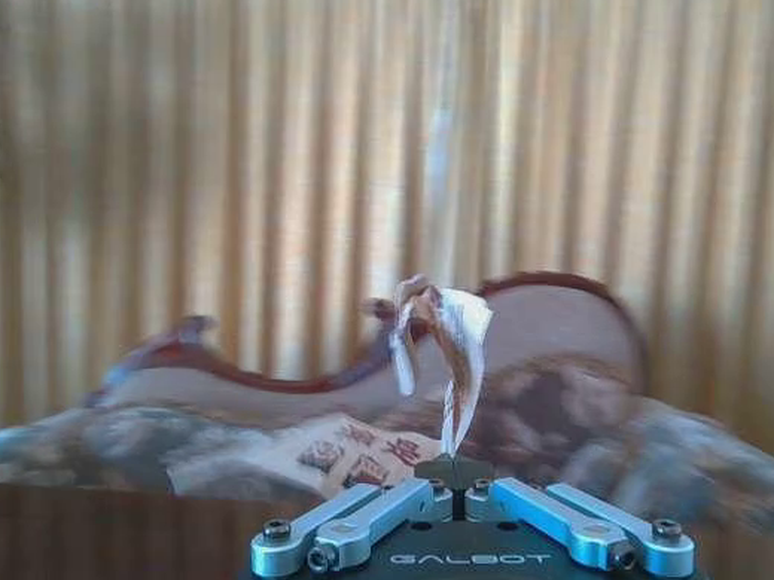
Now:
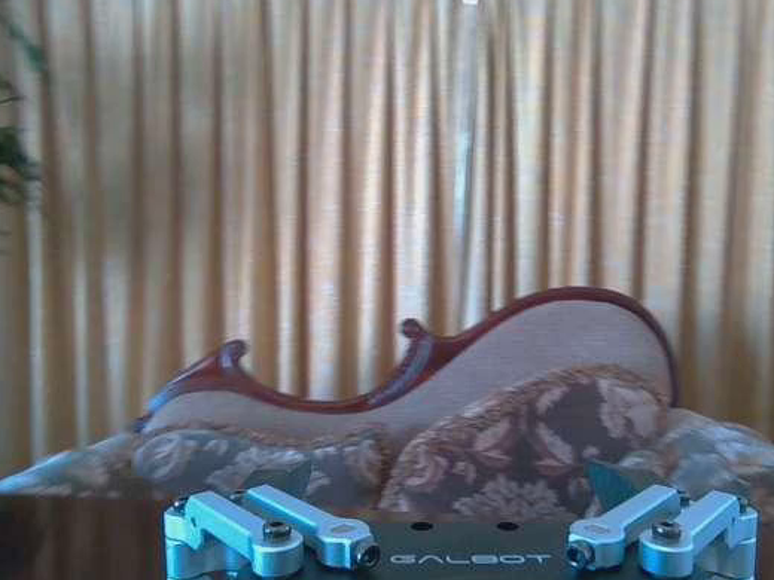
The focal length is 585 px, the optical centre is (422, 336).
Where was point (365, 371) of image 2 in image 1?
[332, 350]
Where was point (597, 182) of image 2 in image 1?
[575, 165]
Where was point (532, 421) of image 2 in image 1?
[498, 407]
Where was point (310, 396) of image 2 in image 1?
[274, 374]
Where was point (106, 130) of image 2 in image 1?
[64, 87]
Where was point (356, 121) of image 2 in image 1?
[330, 91]
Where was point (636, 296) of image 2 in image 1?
[609, 283]
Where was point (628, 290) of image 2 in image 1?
[602, 277]
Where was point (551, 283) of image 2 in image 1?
[524, 266]
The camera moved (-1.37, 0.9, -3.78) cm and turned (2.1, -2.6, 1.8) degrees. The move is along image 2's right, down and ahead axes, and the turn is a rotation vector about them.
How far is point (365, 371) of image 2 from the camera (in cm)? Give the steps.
Same point in image 1: (332, 350)
Lens distortion: small
With the camera's turn undone = (332, 350) rotated by (-2.1, 2.6, -1.8) degrees = (360, 374)
Disparity in x = 360 − 365 = -5 px, too small to triangulate
Depth by eye ≈ 237.1 cm
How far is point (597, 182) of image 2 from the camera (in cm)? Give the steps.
Same point in image 1: (575, 165)
Lens distortion: small
With the camera's turn undone = (575, 165) rotated by (-2.1, 2.6, -1.8) degrees = (597, 181)
Disparity in y = 181 − 182 = -1 px, too small to triangulate
Depth by eye ≈ 230.1 cm
